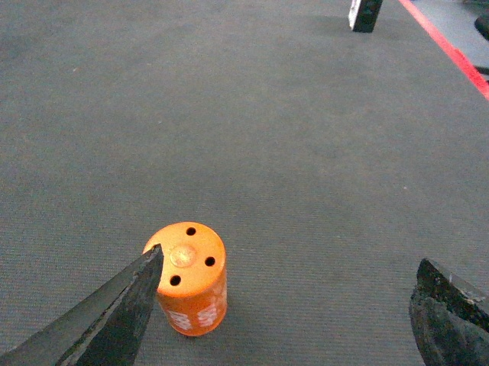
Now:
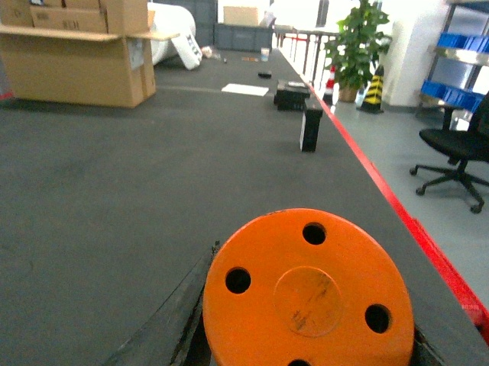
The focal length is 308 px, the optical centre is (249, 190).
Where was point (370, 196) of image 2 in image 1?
[466, 99]
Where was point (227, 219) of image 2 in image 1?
[250, 133]
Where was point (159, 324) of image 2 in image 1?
on the gripper
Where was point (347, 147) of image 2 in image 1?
[417, 26]
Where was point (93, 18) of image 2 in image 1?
out of view
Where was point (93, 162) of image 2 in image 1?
[41, 41]
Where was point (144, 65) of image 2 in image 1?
out of view
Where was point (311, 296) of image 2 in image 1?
moved
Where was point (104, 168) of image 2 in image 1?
[57, 50]
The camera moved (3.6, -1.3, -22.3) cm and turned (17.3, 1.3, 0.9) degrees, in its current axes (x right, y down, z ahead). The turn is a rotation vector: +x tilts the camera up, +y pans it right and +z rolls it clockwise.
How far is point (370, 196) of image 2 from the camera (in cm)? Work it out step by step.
In image 1: (466, 99)
Lens distortion: small
Corrected for the turn = (466, 99) rotated by (-17.3, -1.3, -0.9) degrees = (446, 192)
Parallax in x = 446 − 370 = 76 px
Pixels from centre = 446 − 249 = 197 px
Depth = (focal length × move right − pixels from centre × move ahead) / parallax = (308 × 3.6 − 197 × (-22.3)) / 76 = (1108.8 − (-4393.1)) / 76 = 5501.9 / 76 = 72.4 cm
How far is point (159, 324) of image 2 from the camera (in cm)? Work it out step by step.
In image 1: it moves with the camera, so can't triangulate
Depth by eye ≈ 6.5 cm
